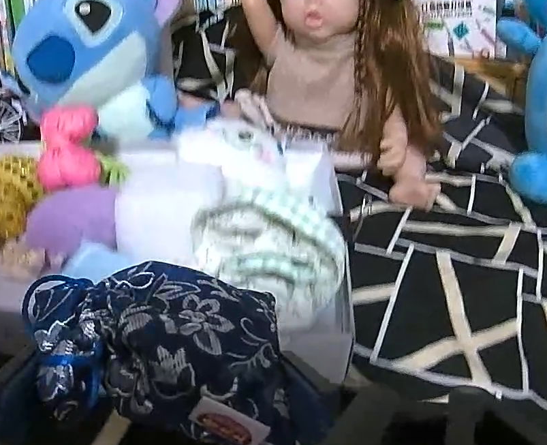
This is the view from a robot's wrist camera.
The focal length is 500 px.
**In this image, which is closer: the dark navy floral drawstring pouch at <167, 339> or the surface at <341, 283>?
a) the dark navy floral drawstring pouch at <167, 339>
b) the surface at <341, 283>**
a

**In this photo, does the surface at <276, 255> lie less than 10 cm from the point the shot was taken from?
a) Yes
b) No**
b

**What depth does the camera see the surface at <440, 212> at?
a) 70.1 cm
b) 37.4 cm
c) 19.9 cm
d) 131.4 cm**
b

